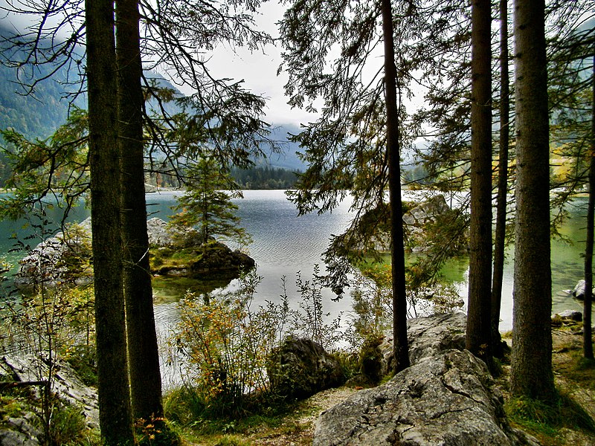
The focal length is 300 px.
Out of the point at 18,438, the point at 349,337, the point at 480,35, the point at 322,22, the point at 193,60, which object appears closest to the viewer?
the point at 18,438

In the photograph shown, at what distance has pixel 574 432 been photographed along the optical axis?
3008mm

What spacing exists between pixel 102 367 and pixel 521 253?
171 inches

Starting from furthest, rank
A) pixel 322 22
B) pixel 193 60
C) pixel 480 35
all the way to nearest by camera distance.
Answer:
1. pixel 322 22
2. pixel 480 35
3. pixel 193 60

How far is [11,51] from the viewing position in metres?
2.64

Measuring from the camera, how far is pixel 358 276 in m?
11.2

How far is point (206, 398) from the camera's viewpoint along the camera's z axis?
177 inches

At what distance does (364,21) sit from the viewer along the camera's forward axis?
473 cm

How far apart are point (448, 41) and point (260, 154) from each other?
12.4 feet

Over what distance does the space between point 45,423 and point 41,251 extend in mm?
1756

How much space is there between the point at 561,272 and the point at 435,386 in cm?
1672

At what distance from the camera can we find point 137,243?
141 inches

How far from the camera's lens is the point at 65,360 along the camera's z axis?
4617mm

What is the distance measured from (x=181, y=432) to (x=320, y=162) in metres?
4.50

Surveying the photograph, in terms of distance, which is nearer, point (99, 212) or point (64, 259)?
point (99, 212)

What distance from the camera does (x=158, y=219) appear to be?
22734mm

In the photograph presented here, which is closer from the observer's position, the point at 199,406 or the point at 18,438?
the point at 18,438

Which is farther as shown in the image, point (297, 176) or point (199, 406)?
point (297, 176)

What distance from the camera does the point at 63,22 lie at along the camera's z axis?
243cm

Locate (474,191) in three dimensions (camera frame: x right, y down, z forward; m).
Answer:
(2.60, -0.46, 4.38)

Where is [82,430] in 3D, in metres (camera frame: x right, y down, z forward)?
(-2.00, 1.93, 2.77)

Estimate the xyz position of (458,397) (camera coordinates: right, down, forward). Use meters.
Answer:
(1.18, 1.28, 2.19)

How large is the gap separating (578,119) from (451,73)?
2.51m
